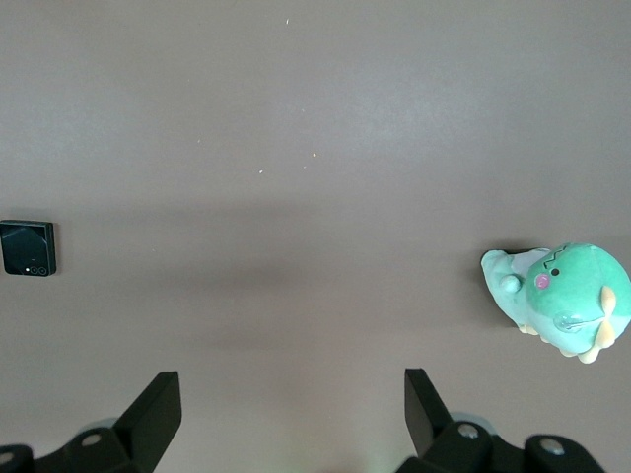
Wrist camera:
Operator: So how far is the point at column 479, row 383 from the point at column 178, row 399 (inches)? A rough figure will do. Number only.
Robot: 23
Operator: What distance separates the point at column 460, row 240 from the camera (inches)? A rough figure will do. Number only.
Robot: 22
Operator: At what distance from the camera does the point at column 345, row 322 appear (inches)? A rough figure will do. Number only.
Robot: 23
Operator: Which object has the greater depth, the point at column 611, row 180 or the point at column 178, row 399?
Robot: point at column 611, row 180
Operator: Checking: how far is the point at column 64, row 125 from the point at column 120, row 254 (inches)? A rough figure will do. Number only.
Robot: 8
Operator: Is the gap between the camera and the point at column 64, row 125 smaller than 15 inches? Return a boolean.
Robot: False
